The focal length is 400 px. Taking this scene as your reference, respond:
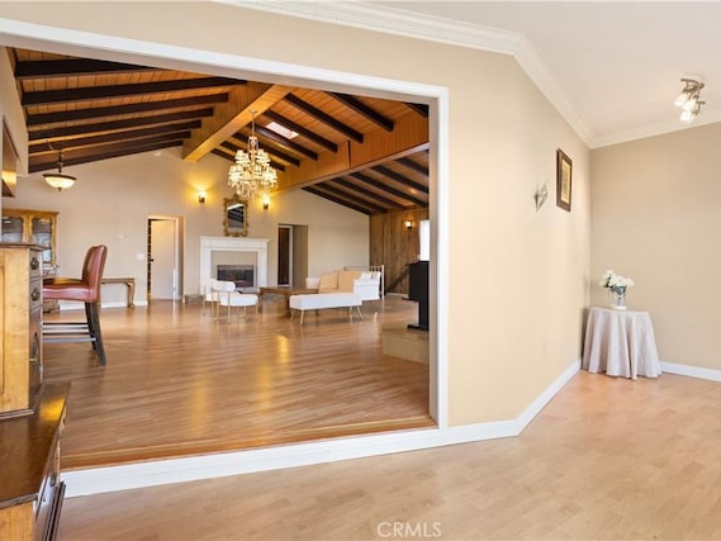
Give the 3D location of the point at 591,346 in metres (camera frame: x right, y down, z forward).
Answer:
(2.41, 0.80, 4.16)

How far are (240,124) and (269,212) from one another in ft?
14.7

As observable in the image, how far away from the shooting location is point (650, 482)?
201 centimetres

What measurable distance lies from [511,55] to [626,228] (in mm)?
2797

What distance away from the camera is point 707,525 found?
1691 millimetres

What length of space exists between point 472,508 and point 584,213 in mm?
3647

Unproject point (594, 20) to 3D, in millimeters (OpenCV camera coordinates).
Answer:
(1362, -1449, 2310)

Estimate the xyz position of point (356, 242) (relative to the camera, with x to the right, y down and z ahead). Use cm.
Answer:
(-12, -92, 1320)

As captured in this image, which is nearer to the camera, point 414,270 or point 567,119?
point 567,119

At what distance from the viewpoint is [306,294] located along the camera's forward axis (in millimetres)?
6759

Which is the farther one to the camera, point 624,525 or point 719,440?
point 719,440

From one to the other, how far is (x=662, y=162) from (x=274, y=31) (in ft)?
13.4

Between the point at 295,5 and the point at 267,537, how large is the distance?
8.33 feet

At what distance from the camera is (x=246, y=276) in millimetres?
10826

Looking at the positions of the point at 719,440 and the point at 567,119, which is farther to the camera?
the point at 567,119

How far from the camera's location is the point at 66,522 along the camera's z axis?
165cm

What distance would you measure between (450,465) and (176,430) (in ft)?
5.14

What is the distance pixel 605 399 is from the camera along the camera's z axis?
3239 mm

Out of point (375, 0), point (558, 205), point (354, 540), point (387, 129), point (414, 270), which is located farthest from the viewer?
point (387, 129)

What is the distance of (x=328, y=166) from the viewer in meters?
8.45

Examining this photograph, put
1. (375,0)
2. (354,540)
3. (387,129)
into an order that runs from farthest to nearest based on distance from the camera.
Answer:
(387,129)
(375,0)
(354,540)

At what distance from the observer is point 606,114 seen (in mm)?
3783

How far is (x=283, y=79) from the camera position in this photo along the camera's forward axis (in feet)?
7.25
